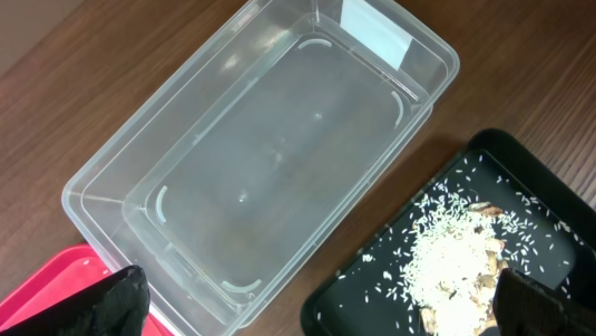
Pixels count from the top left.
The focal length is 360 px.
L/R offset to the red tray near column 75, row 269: 26.2 centimetres left
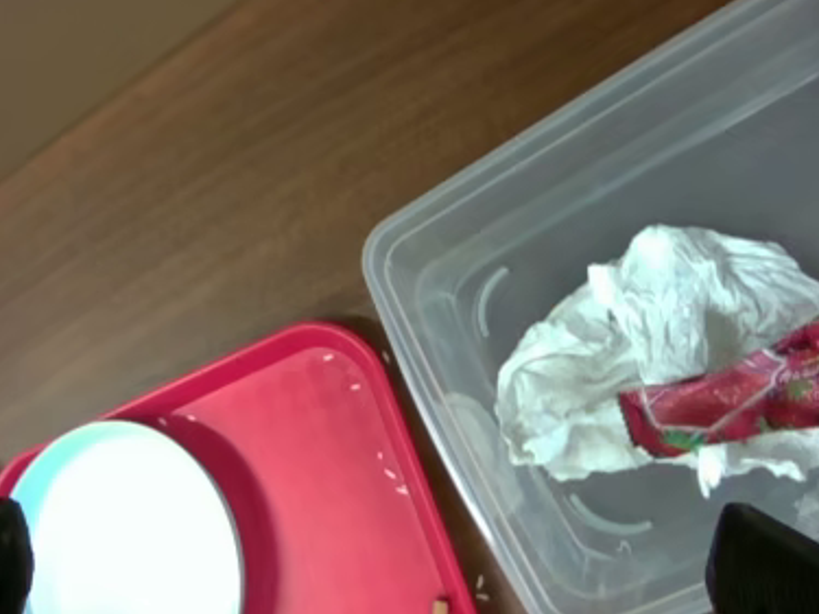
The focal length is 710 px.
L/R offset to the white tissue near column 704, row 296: 15.0 centimetres right
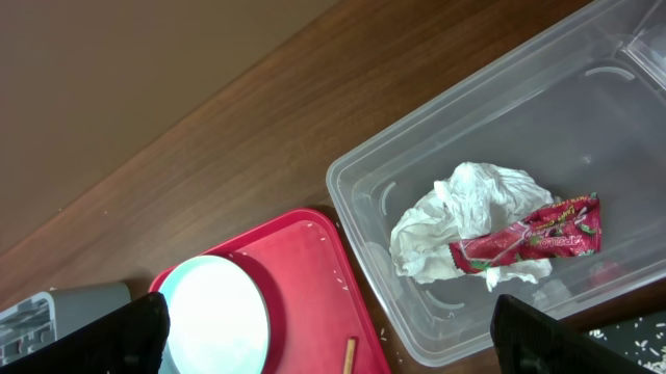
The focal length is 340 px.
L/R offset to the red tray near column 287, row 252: 5.4 centimetres left
